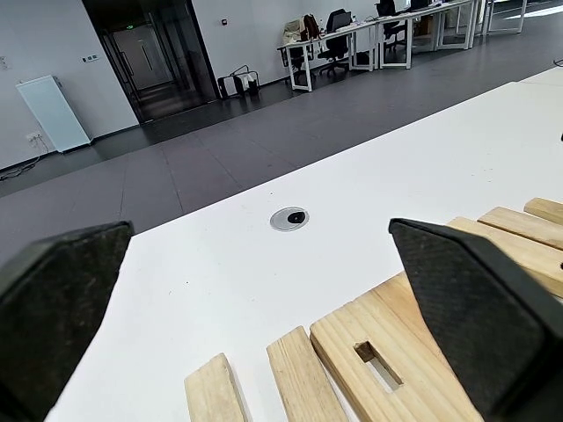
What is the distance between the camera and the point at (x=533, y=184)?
Roughly 0.371 m
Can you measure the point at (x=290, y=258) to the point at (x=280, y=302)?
Roughly 0.074 m
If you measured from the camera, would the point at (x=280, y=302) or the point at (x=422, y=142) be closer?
The point at (x=280, y=302)
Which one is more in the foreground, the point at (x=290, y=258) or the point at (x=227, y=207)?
The point at (x=290, y=258)
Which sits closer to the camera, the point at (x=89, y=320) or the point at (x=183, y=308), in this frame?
The point at (x=89, y=320)
